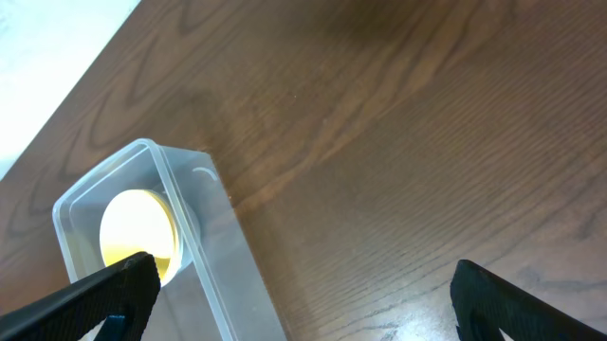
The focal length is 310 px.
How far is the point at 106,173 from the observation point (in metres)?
0.330

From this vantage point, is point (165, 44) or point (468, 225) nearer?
point (468, 225)

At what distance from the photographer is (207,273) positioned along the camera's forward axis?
11.02 inches

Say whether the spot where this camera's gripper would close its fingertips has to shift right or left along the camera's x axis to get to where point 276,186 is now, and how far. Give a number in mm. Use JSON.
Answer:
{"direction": "left", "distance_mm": 28}

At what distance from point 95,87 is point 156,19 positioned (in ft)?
0.516

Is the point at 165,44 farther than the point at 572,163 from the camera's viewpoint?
Yes

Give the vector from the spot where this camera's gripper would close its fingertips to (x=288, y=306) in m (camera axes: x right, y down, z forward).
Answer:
(-0.013, 0.122, 0.256)

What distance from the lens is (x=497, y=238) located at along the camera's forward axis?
0.269 metres

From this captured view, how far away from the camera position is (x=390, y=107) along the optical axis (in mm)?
305

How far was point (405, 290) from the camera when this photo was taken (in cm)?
30.0

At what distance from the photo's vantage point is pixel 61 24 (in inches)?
16.58

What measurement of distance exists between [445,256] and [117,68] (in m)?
0.506

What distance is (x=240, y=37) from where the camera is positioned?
1.225 ft

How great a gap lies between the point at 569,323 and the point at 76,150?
0.615m

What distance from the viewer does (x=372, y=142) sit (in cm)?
31.2

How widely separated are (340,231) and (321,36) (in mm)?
211

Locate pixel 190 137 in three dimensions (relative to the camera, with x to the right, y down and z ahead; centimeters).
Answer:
(-14.6, -4.2, 40.7)

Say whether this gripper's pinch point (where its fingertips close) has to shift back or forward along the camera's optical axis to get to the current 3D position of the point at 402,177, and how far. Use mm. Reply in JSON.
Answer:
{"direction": "forward", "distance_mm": 206}

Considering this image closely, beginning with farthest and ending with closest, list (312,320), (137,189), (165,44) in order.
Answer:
(165,44) → (137,189) → (312,320)

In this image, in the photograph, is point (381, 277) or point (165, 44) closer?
point (381, 277)

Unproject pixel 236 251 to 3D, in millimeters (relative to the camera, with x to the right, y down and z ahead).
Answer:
(-79, 101, 377)

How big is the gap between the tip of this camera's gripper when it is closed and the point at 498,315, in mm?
52

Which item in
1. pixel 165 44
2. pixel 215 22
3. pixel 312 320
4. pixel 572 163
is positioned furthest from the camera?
pixel 165 44

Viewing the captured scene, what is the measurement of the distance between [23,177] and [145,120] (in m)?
0.331

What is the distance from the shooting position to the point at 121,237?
365mm

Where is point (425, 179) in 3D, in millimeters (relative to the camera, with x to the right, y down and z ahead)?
(119, 10, 292)

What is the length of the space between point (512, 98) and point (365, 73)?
13.3 cm
